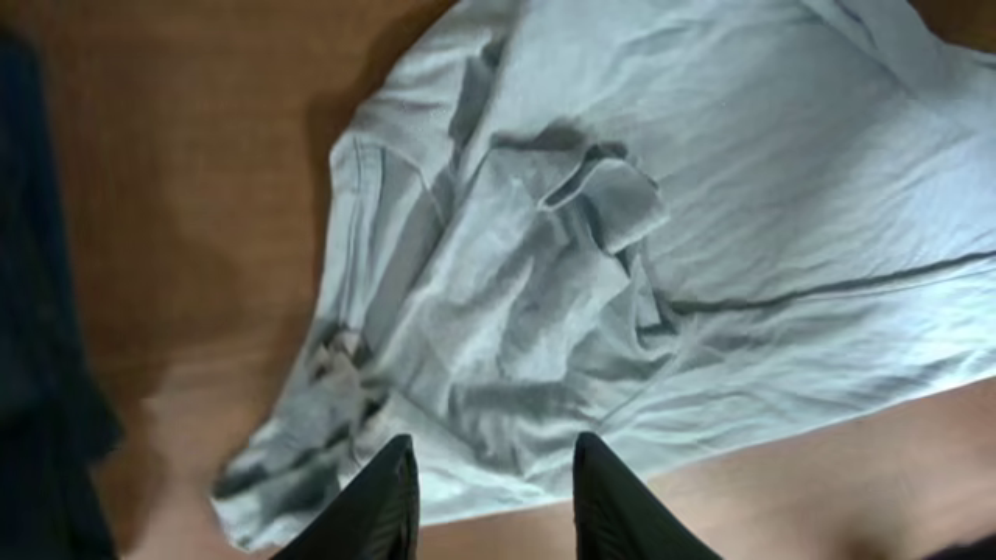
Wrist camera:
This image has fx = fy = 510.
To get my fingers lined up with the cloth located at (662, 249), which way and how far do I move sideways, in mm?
right: 92 mm

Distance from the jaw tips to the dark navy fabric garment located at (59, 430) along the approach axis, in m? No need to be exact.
0.05 m

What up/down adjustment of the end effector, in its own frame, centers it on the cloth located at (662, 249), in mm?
down: 38 mm

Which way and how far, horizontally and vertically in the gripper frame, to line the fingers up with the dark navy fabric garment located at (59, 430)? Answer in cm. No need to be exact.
left: 14 cm, then down: 4 cm

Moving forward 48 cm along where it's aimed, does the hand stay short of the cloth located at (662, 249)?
no

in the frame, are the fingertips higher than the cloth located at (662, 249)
no

